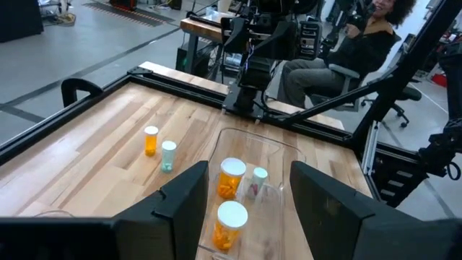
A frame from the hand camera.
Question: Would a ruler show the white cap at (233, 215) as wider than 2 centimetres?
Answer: Yep

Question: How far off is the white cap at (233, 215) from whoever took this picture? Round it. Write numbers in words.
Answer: Thirty-four centimetres

